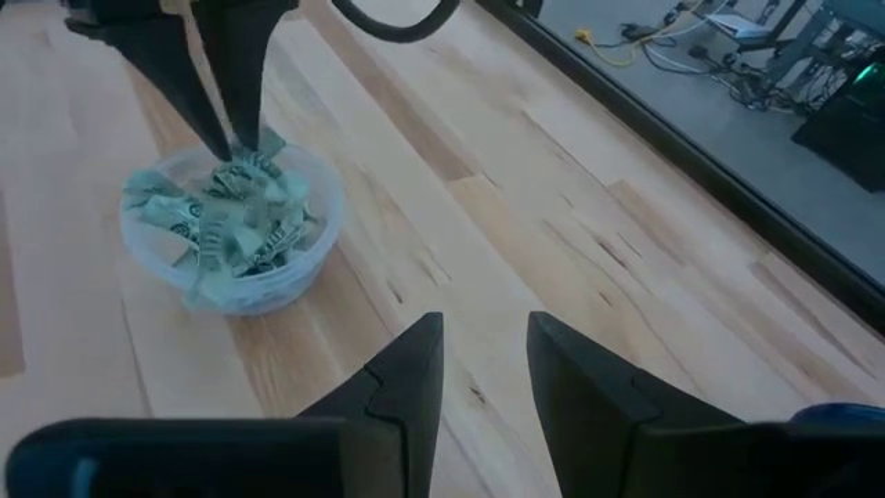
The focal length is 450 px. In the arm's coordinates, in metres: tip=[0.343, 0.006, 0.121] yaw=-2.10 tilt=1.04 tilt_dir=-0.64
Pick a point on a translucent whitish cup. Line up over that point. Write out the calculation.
Translucent whitish cup: pixel (263, 292)
Going straight down, the gripper lands at: (411, 466)
Gap right in the picture ≈ -0.081 m
Gap up in the picture ≈ 0.065 m
Picture right, in the arm's axes = (cos(yaw), sin(yaw)) = (cos(-2.10), sin(-2.10)) = (-0.505, -0.863)
Picture up, in the arm's axes = (-sin(yaw), cos(yaw)) = (0.863, -0.505)
Move = gap right × picture right + gap up × picture up = -0.081 × (-0.505, -0.863) + 0.065 × (0.863, -0.505) = (0.097, 0.037) m
Goal = tip + move = (0.343, 0.006) + (0.097, 0.037) = (0.440, 0.043) m
Distance to move = √(0.097² + 0.037²) = 0.104 m
Lined up before moving (within 0.02 m)? 0.104 ≥ 0.02, so no
